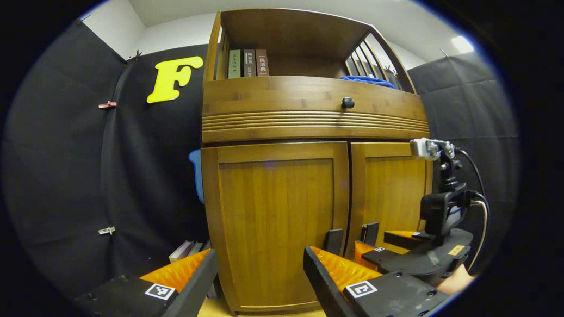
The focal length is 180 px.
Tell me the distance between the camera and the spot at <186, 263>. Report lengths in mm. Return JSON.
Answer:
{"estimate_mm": 95}
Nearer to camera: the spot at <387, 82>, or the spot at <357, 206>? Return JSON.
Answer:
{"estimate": "spot at <357, 206>"}
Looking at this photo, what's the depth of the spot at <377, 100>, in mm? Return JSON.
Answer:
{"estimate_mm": 345}
